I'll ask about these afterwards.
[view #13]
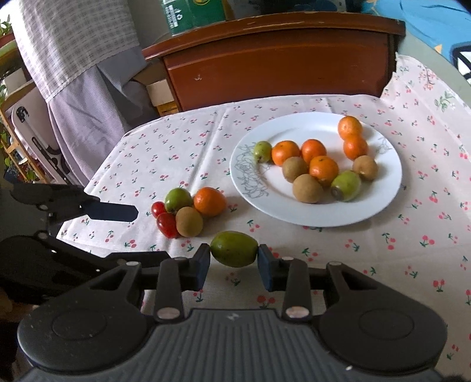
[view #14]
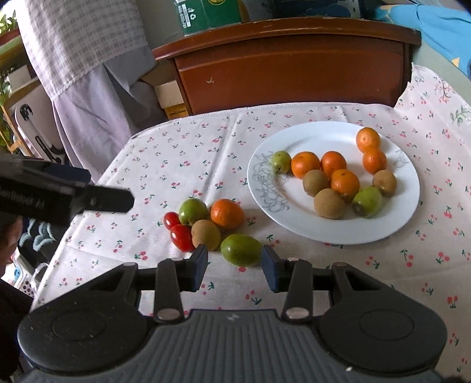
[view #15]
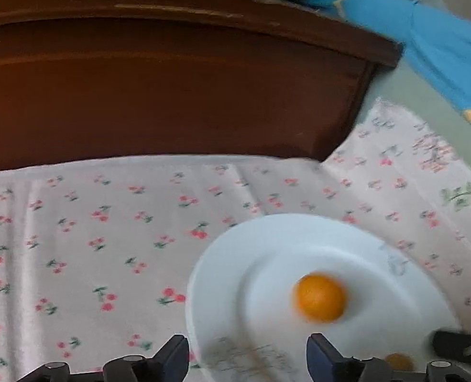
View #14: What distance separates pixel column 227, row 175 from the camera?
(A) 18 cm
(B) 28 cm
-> (B)
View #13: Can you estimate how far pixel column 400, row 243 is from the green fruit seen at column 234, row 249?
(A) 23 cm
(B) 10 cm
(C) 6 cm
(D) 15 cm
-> (D)
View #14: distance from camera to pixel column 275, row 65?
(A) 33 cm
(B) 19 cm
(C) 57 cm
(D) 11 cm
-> (A)
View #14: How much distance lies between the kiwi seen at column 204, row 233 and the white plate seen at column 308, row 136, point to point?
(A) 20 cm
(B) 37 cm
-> (A)
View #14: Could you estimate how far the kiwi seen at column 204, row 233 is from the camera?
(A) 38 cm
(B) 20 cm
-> (B)
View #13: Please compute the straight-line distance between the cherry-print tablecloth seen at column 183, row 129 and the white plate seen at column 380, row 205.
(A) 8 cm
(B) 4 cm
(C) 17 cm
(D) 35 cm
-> (D)
